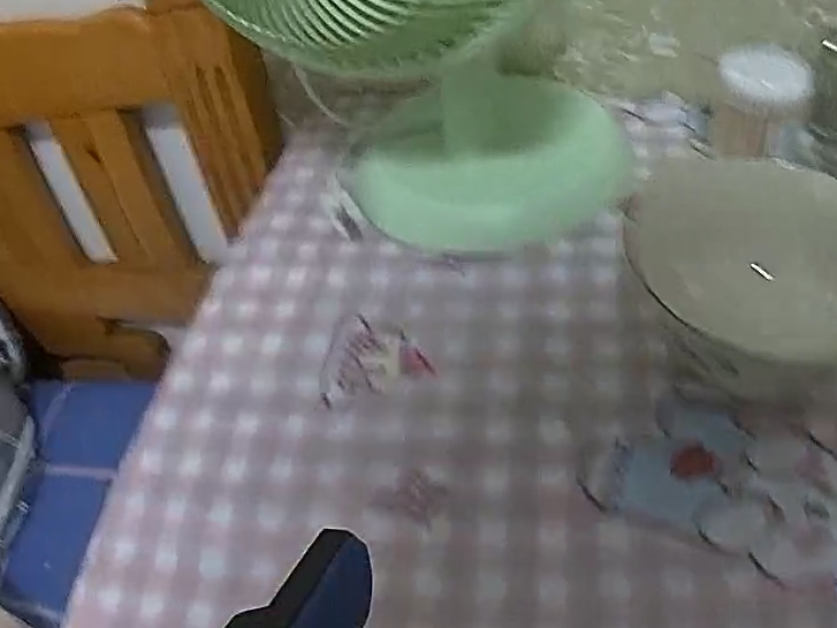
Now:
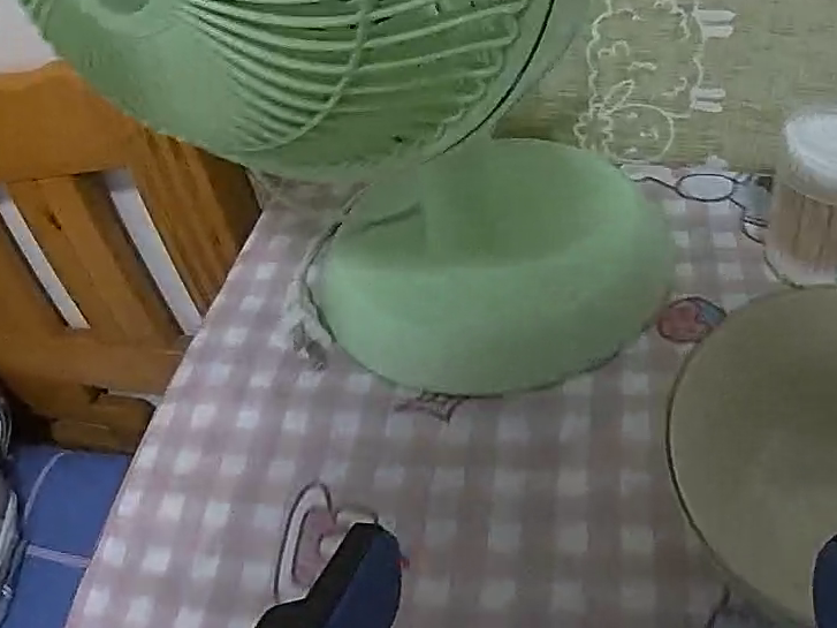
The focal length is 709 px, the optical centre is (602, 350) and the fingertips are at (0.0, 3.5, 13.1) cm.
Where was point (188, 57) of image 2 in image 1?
out of view
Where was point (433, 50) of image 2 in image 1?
out of view
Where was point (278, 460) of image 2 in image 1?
[323, 303]
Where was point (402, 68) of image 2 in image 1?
out of view
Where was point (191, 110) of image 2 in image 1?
[304, 15]
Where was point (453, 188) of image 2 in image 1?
[466, 105]
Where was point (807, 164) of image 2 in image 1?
[737, 83]
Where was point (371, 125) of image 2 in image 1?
[432, 28]
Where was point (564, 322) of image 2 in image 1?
[552, 202]
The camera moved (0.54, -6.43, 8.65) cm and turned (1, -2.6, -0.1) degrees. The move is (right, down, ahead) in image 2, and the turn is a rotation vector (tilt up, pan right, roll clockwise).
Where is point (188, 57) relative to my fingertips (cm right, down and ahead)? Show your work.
Match in image 1: out of view, so can't triangulate
Depth ~ 14.7 cm
Right of the camera ~ -10.6 cm
Down from the camera ~ -7.5 cm
From the fingertips = (right, down, depth) - fingertips = (-10.6, -7.5, 14.7) - (0.0, 3.5, 13.1) = (-10.6, -11.0, 1.6) cm
Is that point where the fingertips would close? no
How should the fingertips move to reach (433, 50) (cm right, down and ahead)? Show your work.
Match in image 1: out of view, so can't triangulate
Depth ~ 15.1 cm
Right of the camera ~ -3.9 cm
Down from the camera ~ -7.0 cm
From the fingertips = (right, down, depth) - fingertips = (-3.9, -7.0, 15.1) - (0.0, 3.5, 13.1) = (-3.9, -10.5, 2.0) cm
Is that point where the fingertips would close? no
